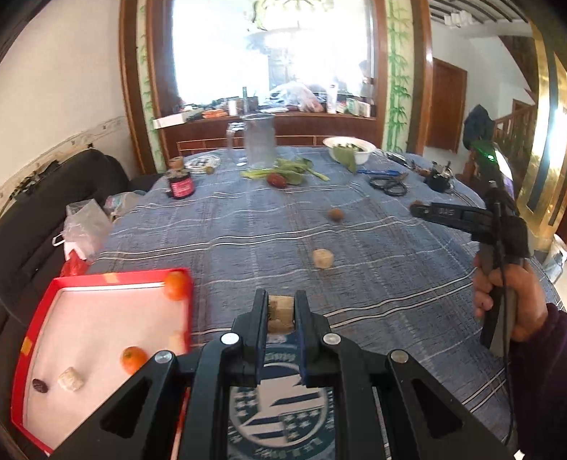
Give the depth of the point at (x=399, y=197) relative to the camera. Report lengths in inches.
17.3 in.
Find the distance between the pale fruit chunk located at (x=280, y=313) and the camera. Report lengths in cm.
10.4 cm.
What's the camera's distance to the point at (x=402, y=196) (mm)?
446 mm.
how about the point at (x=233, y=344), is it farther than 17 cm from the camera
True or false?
False.
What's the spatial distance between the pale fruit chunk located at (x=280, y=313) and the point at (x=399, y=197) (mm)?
438 mm.
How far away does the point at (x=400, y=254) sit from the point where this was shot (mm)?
299 mm.
